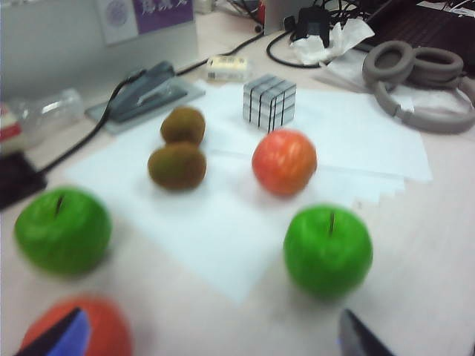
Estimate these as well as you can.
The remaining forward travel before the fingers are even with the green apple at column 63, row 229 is 16.9 centimetres.
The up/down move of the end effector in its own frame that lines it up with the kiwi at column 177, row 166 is 9.8 centimetres down.
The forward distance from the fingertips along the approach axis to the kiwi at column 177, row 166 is 28.5 centimetres.
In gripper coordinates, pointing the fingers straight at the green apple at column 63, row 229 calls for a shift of 14.8 centimetres left and 10.1 centimetres down.
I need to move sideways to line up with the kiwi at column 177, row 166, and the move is 7.1 centimetres left.
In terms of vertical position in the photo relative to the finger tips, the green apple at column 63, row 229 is further up.
